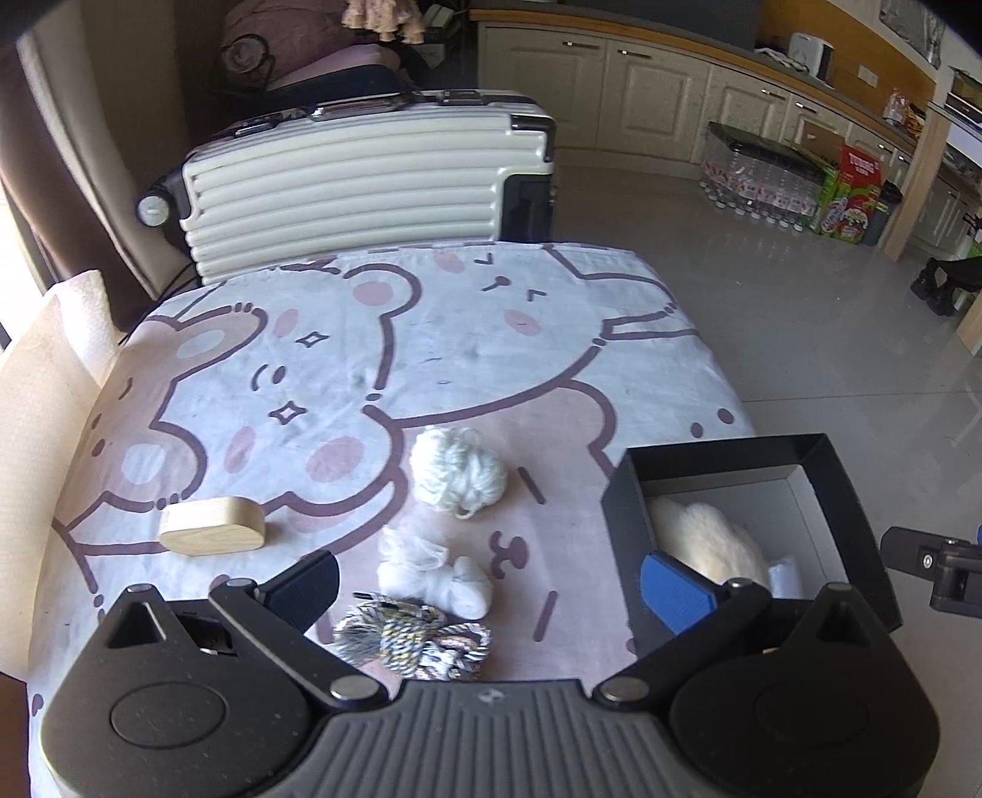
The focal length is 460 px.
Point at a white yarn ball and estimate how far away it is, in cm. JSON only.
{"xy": [458, 475], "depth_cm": 30.3}
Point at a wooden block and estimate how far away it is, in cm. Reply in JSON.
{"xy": [223, 525], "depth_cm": 27.5}
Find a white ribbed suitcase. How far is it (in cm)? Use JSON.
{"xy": [428, 164], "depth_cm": 45.7}
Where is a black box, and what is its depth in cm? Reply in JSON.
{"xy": [785, 488], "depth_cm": 35.0}
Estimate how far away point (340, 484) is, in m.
0.343
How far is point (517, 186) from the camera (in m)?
0.497
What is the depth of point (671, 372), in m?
0.429
